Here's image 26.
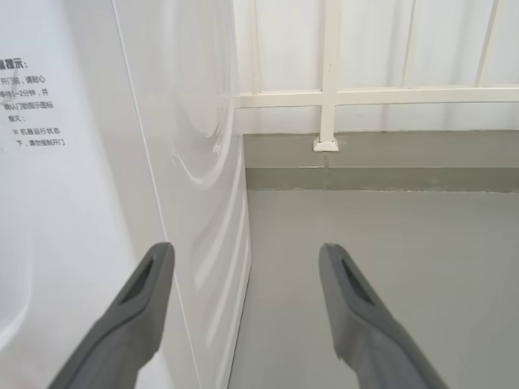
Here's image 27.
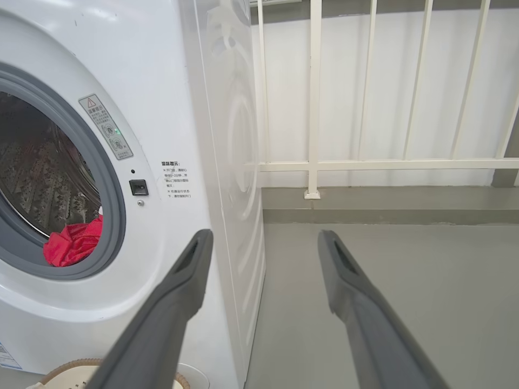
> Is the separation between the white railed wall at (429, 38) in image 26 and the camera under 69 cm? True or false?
False.
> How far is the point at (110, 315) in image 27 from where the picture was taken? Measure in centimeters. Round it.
44 cm.
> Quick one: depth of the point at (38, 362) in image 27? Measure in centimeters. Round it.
54 cm.
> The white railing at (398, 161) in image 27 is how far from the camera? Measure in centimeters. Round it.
124 cm.
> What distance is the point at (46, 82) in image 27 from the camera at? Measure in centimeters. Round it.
32 cm.
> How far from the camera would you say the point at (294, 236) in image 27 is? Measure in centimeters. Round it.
114 cm.
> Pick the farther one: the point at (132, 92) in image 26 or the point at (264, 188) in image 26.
The point at (264, 188) in image 26.
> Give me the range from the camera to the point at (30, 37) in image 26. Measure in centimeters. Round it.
17 cm.
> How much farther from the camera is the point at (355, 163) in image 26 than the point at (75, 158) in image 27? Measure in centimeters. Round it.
32 cm.
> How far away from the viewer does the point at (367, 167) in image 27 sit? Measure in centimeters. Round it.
128 cm.
